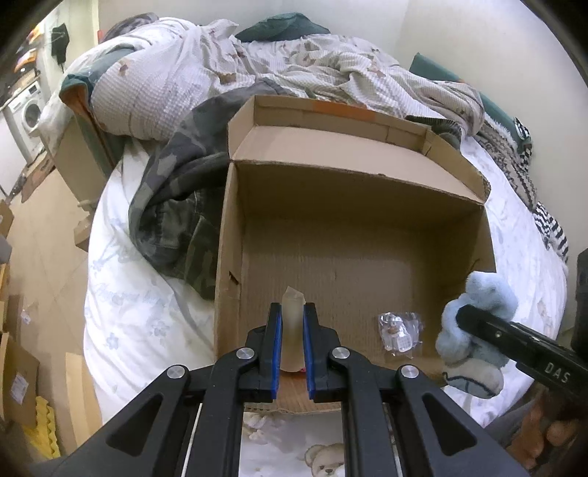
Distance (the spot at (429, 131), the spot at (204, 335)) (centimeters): 44.4
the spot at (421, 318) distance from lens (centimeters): 25.2
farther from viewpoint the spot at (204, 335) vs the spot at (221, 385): spot at (204, 335)
